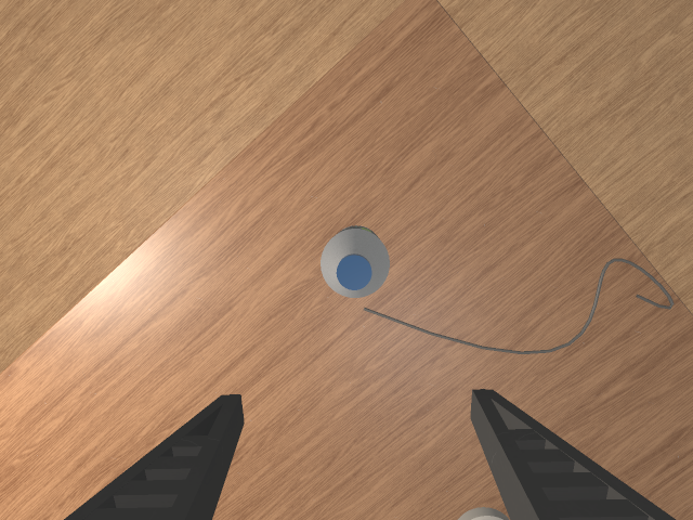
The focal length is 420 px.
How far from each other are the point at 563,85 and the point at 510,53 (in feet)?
0.578

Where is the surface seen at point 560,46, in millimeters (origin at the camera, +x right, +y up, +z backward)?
(604, 604, -1175)

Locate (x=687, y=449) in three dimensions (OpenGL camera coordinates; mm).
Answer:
(472, -262, -577)

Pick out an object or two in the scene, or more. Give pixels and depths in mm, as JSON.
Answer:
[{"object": "bottle", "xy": [355, 264], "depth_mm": 350}]

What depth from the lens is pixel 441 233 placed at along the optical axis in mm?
556

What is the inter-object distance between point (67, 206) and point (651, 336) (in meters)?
1.473

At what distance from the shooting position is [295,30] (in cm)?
119.4

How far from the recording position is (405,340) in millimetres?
574

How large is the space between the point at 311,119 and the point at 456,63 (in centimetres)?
19.9

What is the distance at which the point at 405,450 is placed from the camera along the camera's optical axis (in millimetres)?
591

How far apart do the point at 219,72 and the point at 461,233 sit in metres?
0.986

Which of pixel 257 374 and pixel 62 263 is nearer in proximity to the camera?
pixel 257 374

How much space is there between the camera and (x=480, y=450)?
0.587 meters

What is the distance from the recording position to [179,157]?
1.244m

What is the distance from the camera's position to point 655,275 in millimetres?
553

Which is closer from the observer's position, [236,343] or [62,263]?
[236,343]

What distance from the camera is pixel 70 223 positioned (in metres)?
1.276
